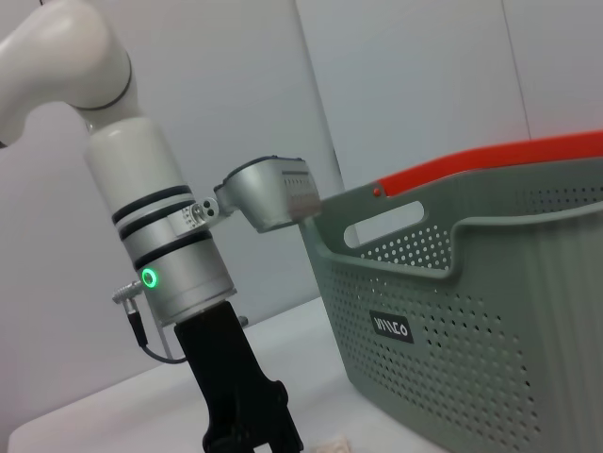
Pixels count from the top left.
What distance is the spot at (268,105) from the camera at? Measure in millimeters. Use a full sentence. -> The spot at (268,105) has a depth from the camera of 925 mm.
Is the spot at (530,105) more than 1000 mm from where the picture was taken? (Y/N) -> N
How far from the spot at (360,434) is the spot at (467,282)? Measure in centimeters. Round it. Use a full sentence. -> In the real scene, the spot at (467,282) and the spot at (360,434) are separated by 23 cm, point to point.
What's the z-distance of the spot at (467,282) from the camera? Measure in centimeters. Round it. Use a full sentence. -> The spot at (467,282) appears at a camera distance of 35 cm.
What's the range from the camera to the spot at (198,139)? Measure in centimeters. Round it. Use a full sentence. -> From the viewpoint of this photo, the spot at (198,139) is 89 cm away.
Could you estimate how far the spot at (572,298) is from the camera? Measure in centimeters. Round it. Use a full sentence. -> The estimated depth of the spot at (572,298) from the camera is 30 cm.
